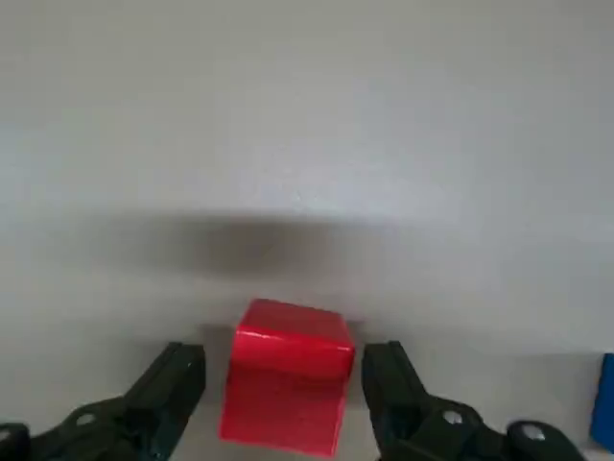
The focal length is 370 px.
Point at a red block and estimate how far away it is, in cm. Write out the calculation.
Position in the image: (289, 379)
Edges: (229, 366), (347, 388)
Span in pixels = sqrt((347 - 229)**2 + (388 - 366)**2) = 120 px
Actual span ~ 4.8 cm
Distance = focal length * actual span / span in pixels = 370 * 4.8 / 120 = 14.8 cm
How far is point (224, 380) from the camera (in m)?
0.193
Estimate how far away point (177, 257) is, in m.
0.189
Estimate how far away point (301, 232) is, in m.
0.191
